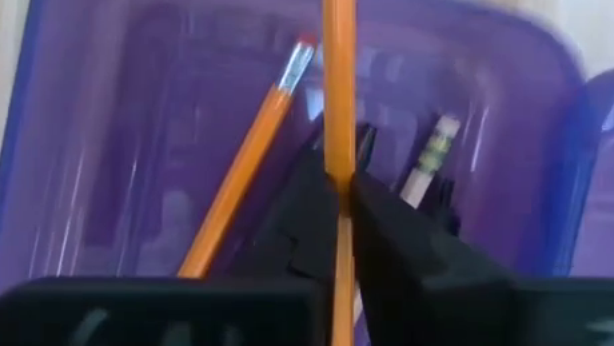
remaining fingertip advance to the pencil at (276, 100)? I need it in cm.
Still 2.8 cm.
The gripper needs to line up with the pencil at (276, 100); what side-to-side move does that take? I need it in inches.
Roughly 0.7 in to the left.
